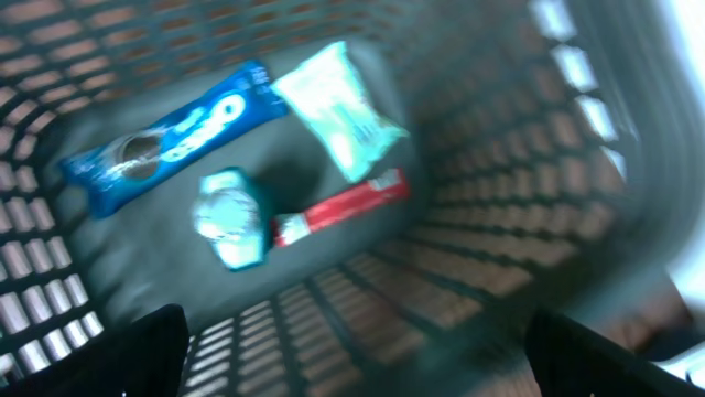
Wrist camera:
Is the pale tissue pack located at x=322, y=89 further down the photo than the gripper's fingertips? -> No.
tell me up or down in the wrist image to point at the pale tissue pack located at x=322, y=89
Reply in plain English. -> Up, in the camera frame.
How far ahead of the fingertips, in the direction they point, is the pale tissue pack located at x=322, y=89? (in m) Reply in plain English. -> Approx. 0.313m.
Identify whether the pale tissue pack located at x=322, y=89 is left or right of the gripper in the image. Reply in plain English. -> The answer is left.
